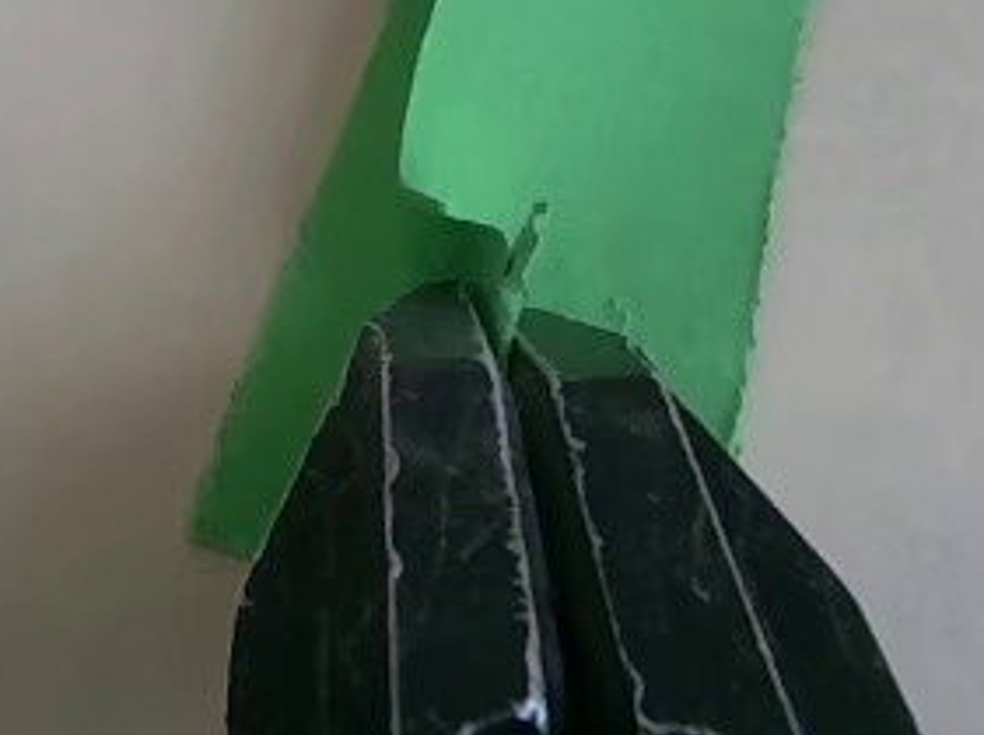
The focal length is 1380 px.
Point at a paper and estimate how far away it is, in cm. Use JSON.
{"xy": [579, 78], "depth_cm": 12.5}
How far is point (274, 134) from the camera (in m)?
0.125
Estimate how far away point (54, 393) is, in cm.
10.8
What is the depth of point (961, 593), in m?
0.109
